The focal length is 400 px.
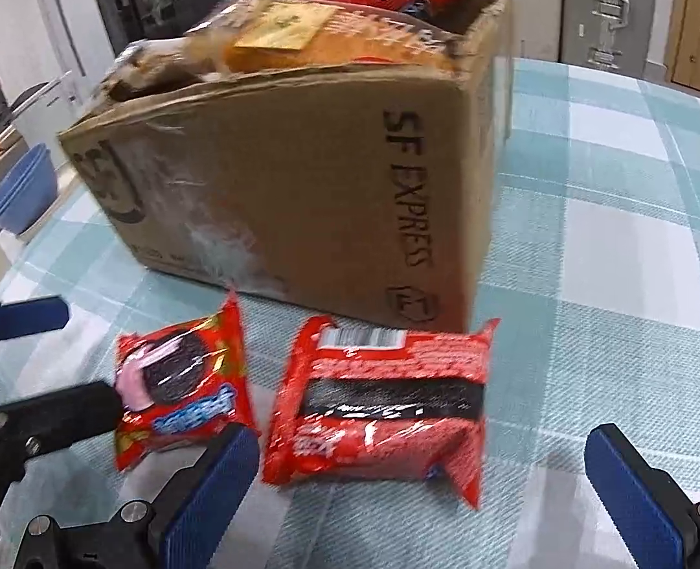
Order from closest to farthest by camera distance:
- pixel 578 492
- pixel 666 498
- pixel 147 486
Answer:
pixel 666 498 < pixel 578 492 < pixel 147 486

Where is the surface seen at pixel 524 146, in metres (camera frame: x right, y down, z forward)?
(0.111, -0.094, 0.233)

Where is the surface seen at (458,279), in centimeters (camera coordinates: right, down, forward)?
(3.5, -0.2, 12.6)

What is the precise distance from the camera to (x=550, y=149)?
0.227m

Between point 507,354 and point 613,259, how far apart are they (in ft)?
0.256

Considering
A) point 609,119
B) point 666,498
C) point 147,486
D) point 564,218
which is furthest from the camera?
point 609,119

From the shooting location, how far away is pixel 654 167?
20.0 cm

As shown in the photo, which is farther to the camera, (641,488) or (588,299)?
(588,299)

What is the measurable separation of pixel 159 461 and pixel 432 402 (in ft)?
0.381

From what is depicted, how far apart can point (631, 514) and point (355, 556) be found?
8.4 centimetres

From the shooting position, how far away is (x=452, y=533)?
0.103m

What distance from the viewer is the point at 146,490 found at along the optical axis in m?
0.133

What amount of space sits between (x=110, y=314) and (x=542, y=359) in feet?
0.733

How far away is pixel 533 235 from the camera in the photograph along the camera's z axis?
178 mm

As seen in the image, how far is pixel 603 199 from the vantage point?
18.7cm

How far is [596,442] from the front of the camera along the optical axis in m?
0.089

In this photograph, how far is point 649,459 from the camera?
9.7 cm

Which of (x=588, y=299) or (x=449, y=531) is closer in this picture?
(x=449, y=531)

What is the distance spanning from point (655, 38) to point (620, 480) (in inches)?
86.15

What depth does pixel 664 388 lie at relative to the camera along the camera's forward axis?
0.112 metres

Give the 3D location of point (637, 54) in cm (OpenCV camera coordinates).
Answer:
(103.5, -92.9, 103.3)

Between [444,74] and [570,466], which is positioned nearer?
[444,74]

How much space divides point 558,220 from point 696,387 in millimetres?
108
